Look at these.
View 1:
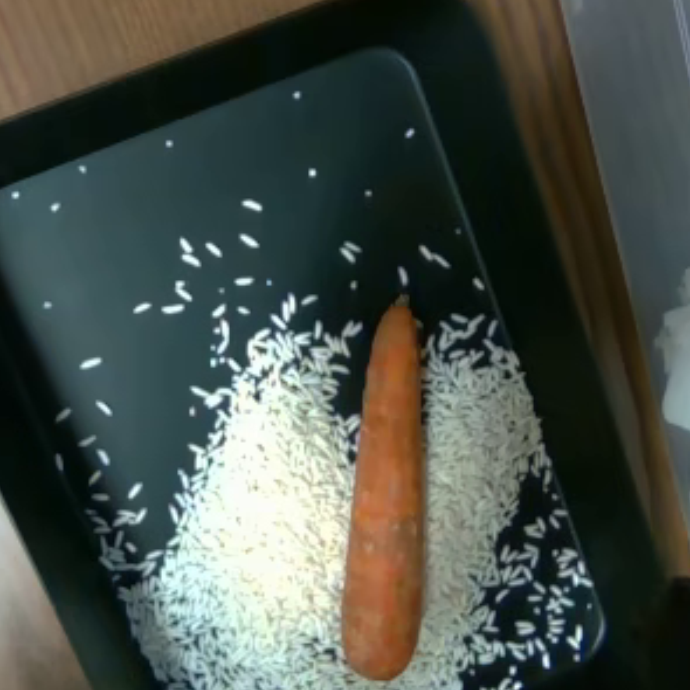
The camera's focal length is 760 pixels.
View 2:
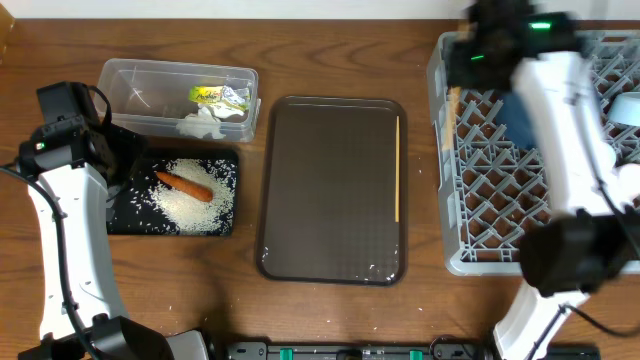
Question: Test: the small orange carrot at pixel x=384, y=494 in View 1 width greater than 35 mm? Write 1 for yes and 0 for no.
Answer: 0

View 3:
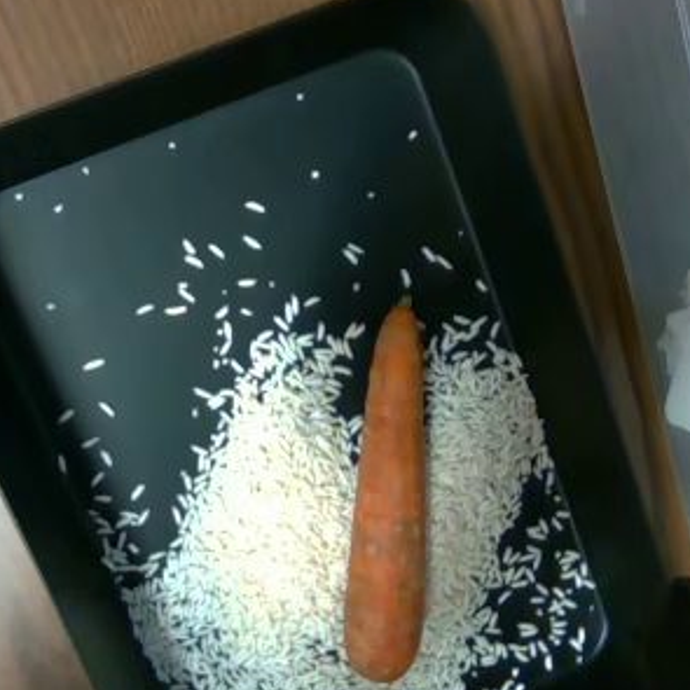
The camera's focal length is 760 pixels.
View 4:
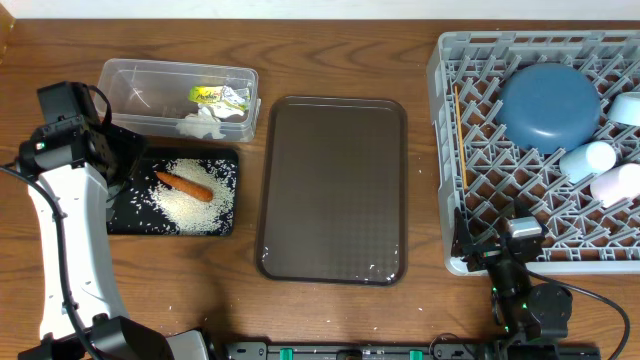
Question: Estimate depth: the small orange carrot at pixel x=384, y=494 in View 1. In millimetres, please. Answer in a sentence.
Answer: Measured from the camera, the small orange carrot at pixel x=384, y=494 in View 1 is 256 mm away.

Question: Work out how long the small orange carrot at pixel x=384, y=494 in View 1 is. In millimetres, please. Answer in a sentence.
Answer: The physical length of the small orange carrot at pixel x=384, y=494 in View 1 comes to roughly 133 mm.

